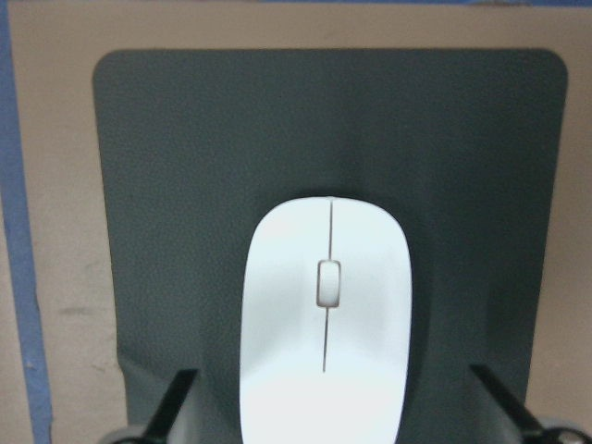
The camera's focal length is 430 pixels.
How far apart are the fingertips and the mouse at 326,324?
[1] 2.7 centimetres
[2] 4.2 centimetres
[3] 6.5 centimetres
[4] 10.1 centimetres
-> [1] 2.7 centimetres
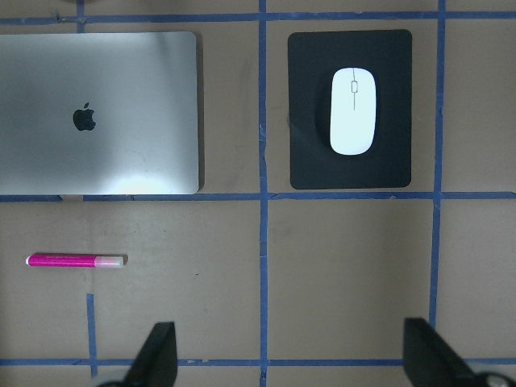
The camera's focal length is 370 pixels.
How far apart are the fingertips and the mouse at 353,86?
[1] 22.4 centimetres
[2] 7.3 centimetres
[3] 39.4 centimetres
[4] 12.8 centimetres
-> [3] 39.4 centimetres
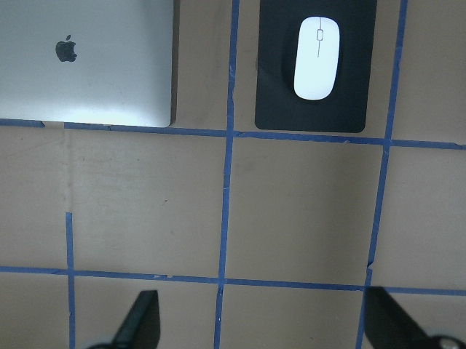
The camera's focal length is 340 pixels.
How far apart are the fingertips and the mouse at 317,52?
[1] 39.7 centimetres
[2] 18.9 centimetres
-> [1] 39.7 centimetres
